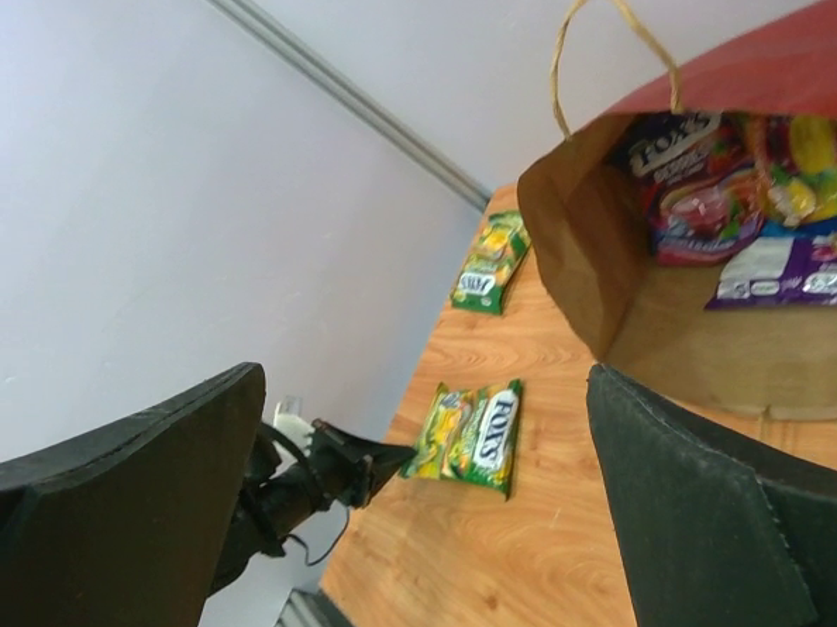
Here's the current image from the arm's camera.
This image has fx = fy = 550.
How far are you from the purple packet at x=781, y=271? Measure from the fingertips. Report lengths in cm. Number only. 41.2
